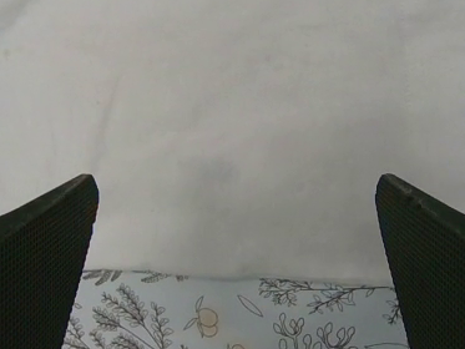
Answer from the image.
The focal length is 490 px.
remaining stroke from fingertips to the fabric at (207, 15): 9.2 centimeters
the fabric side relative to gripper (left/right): Left
